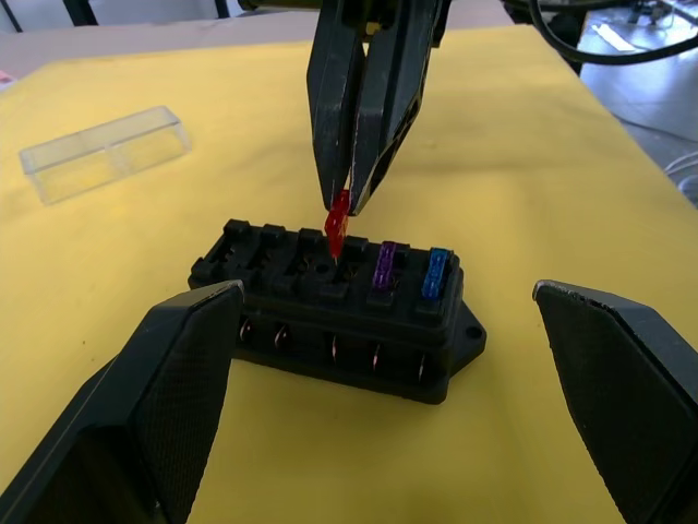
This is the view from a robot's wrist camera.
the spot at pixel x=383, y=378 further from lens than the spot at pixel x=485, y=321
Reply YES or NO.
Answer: NO
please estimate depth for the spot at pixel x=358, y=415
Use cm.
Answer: around 13.9 centimeters
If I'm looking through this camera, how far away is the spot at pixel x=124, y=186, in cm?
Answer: around 26.0 centimeters
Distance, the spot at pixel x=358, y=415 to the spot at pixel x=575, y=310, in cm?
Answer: around 7.8 centimeters
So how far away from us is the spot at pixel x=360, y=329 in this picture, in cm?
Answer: around 13.2 centimeters
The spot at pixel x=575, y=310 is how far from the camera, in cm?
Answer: around 8.6 centimeters
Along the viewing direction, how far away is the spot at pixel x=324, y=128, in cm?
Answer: around 13.1 centimeters
